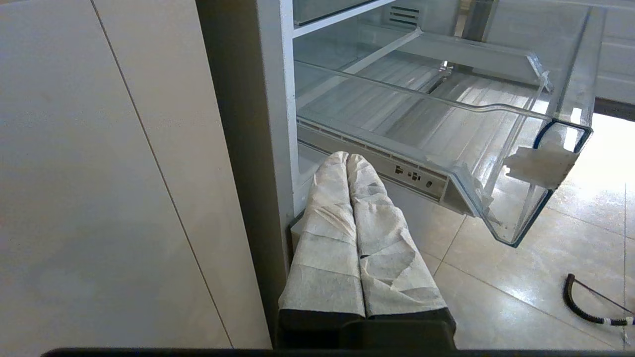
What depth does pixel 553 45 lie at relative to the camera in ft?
1.911

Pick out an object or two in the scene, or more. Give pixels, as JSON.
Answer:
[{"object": "clear-plastic fridge drawer", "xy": [539, 166]}]
